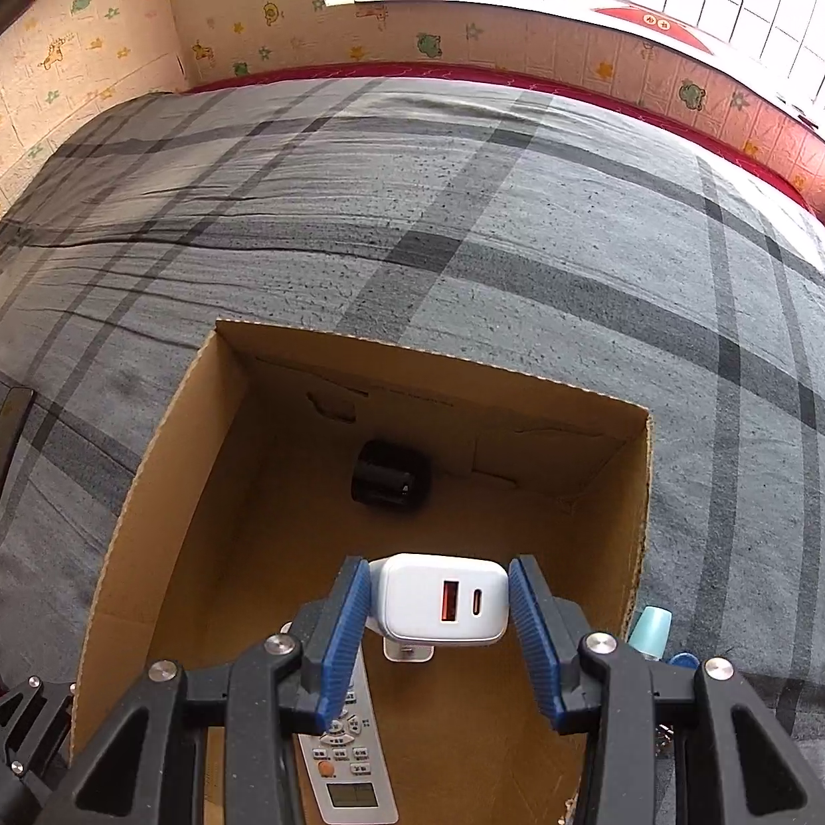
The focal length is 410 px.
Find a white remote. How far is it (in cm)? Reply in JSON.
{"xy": [349, 763], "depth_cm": 17.8}
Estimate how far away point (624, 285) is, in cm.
33.3
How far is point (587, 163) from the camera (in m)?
0.418
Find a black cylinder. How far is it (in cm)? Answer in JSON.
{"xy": [390, 475], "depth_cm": 23.0}
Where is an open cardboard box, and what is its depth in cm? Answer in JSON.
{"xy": [169, 479], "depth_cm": 16.2}
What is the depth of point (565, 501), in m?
0.254
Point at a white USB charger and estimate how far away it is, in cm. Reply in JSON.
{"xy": [444, 601], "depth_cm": 10.6}
